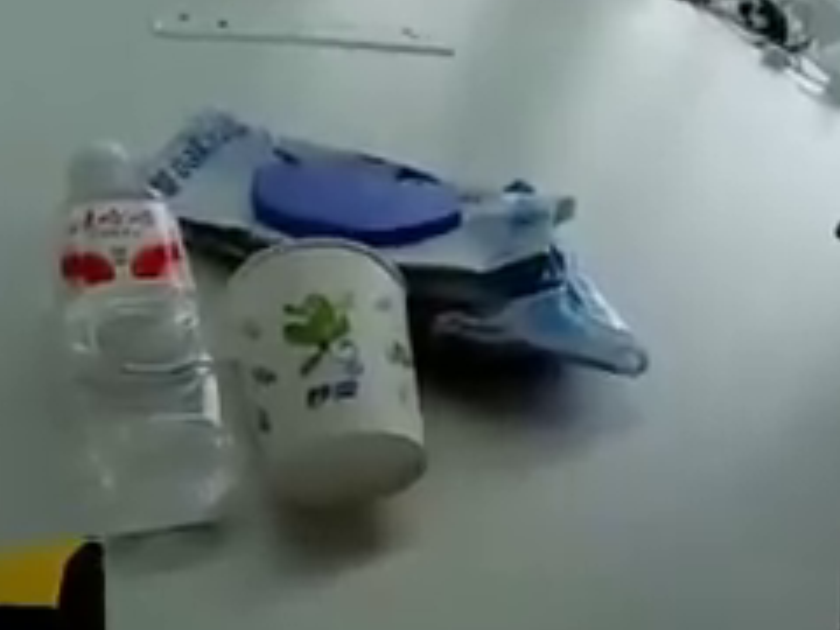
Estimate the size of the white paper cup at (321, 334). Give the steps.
Actual span ≈ 9.6 cm
Edge pixels: (309, 239), (344, 503)
Span in the image = √((344 - 309)² + (503 - 239)²) = 266 px
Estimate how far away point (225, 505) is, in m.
0.23
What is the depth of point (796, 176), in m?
0.79
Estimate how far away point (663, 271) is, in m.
0.49
